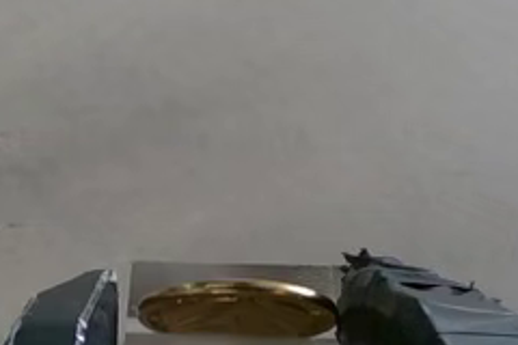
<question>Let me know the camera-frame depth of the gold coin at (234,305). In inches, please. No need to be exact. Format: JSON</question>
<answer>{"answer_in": 4}</answer>
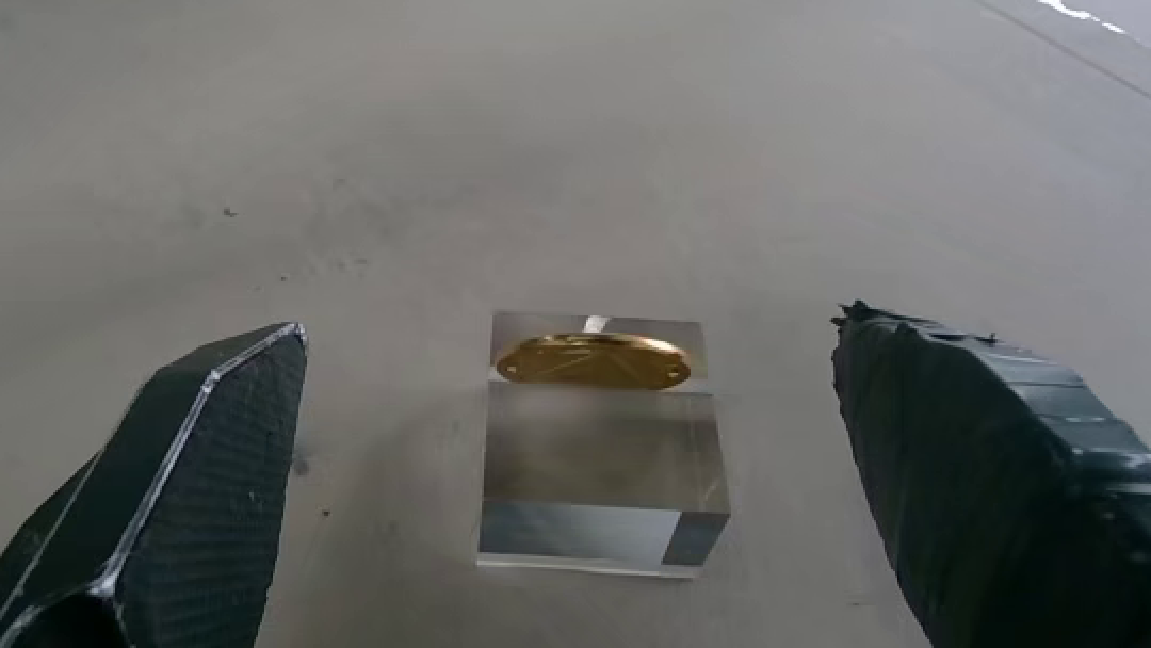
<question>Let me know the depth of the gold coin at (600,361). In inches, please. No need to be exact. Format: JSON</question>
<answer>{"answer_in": 5}</answer>
